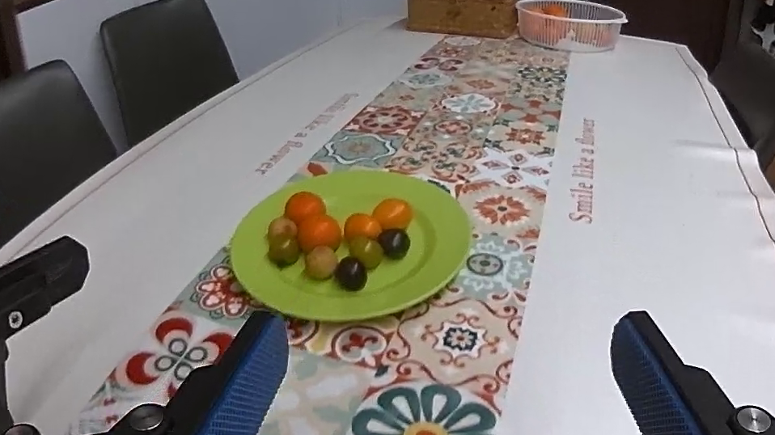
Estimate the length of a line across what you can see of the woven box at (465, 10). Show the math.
Real span: about 26.6 cm
Edge pixels: (406, 6), (516, 14)
Span in the image = sqrt((516 - 406)^2 + (14 - 6)^2) = 110 px
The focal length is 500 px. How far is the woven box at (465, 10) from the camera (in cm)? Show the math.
Distance = focal length * real span / span in the image = 500 * 26.6 / 110 = 120.9 cm
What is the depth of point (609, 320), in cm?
38.0
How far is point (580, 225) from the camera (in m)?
0.49
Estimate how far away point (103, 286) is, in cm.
39.1
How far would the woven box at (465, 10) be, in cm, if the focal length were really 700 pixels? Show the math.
Distance = focal length * real span / span in the image = 700 * 26.6 / 110 = 169.3 cm
